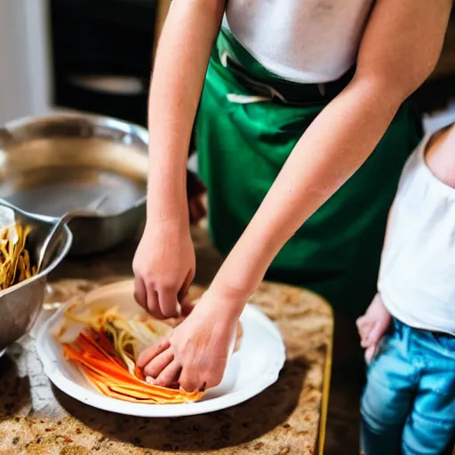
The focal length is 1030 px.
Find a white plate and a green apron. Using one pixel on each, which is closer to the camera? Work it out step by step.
White plate: pixel (227, 395), depth ≈ 112.4 cm
Green apron: pixel (257, 162), depth ≈ 134.1 cm
Comparison: 112.4 < 134.1
Closer: white plate
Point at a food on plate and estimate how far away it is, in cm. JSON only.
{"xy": [118, 352], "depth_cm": 119.9}
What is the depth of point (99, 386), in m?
1.138
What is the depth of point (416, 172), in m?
1.164
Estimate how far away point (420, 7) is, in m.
1.073
